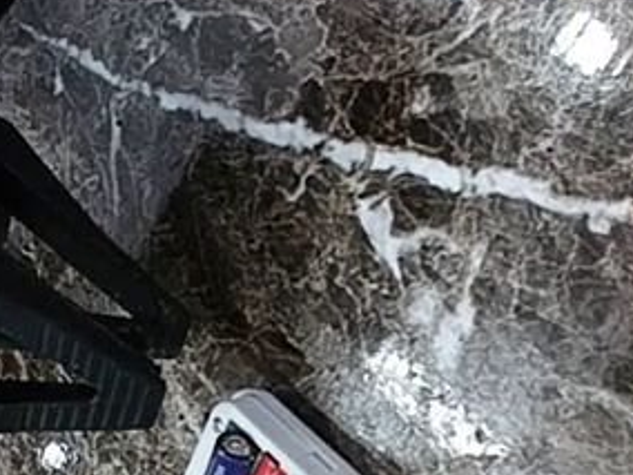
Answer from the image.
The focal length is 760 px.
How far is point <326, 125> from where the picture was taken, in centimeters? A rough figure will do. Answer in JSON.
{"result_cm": 18}
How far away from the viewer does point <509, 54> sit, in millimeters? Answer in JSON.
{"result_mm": 151}
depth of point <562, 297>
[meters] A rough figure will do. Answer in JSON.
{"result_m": 0.14}
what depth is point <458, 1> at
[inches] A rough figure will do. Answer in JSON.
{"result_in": 6}
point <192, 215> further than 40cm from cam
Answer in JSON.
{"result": false}
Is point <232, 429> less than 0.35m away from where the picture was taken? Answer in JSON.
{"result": true}
